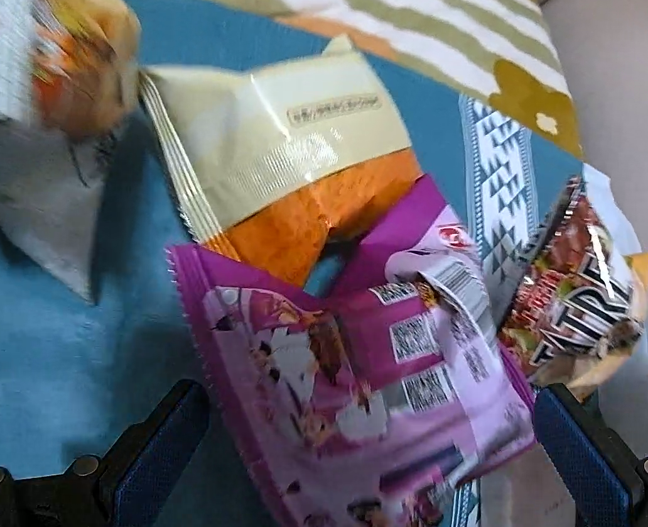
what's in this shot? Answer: Several snack-style packets lie on a blue patterned fabric, with two dark gripper fingers at the bottom corners.
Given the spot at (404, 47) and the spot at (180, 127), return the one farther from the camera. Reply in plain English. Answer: That's the spot at (404, 47).
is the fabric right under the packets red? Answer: No, it's blue.
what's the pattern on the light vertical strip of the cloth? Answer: It has rows of small blue triangles on a pale background.
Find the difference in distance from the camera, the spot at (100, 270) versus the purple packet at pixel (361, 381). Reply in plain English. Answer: By about 46mm.
